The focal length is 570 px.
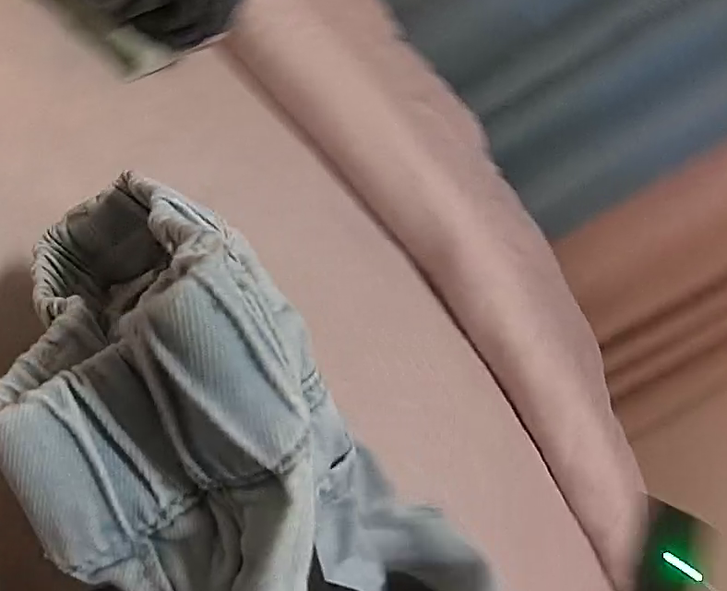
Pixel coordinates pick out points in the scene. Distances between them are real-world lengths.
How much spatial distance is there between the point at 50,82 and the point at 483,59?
1.107m

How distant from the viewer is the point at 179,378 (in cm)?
9.0

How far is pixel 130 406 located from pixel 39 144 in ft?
0.594

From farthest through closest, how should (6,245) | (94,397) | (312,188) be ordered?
1. (312,188)
2. (6,245)
3. (94,397)

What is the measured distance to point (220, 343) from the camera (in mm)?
92

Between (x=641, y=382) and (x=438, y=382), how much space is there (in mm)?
1505

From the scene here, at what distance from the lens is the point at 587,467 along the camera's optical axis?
66.6cm

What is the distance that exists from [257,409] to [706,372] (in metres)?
1.928

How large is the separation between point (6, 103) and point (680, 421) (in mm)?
1939

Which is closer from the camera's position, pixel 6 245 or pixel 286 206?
pixel 6 245

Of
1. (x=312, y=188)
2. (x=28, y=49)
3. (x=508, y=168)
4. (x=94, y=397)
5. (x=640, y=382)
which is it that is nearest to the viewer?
(x=94, y=397)

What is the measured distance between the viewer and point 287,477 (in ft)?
0.299

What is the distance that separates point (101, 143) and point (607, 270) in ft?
4.858

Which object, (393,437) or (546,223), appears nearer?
(393,437)

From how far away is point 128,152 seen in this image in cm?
26.9

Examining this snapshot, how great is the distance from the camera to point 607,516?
696mm

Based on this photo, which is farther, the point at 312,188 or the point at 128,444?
the point at 312,188

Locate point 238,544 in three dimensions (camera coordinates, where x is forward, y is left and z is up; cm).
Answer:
(9.1, 2.1, -4.3)

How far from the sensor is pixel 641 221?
1377 mm

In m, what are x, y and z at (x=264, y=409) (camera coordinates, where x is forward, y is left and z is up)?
(0.092, 0.016, -0.019)

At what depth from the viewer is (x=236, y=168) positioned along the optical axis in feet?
1.182

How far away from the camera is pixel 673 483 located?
1489 mm

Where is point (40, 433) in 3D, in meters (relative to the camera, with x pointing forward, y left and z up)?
(0.083, 0.054, -0.022)
